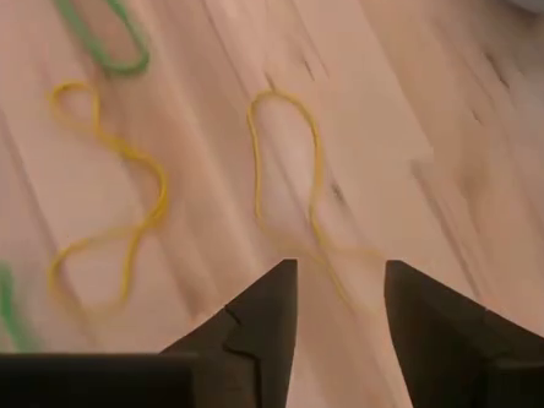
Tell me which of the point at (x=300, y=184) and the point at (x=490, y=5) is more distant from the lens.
the point at (x=490, y=5)
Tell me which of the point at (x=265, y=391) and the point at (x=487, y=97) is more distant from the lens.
the point at (x=487, y=97)
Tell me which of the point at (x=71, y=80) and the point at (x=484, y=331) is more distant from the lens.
the point at (x=71, y=80)
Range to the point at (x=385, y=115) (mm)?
around 249 millimetres
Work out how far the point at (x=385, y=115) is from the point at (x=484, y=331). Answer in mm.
around 204 millimetres
